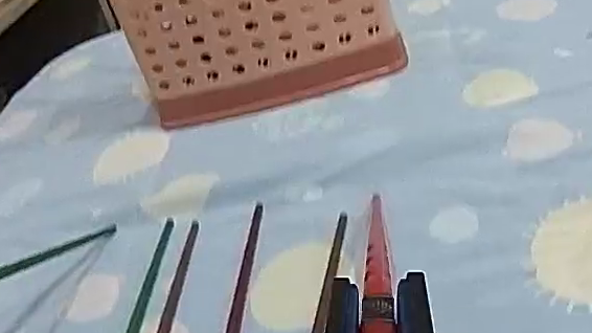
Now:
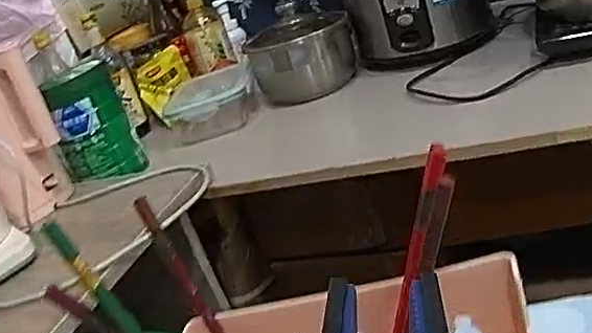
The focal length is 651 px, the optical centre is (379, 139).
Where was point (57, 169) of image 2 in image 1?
out of view
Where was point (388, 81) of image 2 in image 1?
out of view
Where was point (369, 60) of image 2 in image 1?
out of view
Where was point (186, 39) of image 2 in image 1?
out of view
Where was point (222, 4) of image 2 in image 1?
out of view
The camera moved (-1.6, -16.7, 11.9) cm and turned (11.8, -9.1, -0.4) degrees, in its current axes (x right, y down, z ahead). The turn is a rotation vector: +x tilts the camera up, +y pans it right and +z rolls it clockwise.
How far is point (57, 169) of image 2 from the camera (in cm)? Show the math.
Same point in image 1: out of view, so can't triangulate
Depth by eye ≈ 87.1 cm
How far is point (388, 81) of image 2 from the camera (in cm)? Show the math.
Same point in image 1: out of view, so can't triangulate
Depth by eye ≈ 104.5 cm
